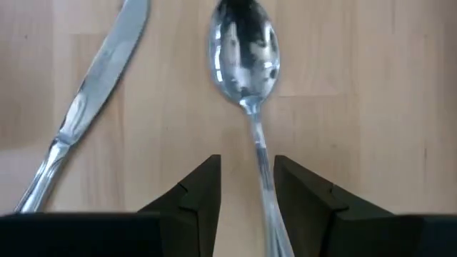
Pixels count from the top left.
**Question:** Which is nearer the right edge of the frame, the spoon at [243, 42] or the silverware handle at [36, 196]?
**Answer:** the spoon

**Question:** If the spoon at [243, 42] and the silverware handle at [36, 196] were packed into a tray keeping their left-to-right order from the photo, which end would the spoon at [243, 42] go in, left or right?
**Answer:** right

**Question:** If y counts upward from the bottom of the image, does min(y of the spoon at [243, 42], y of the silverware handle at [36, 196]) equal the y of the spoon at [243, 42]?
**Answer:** no

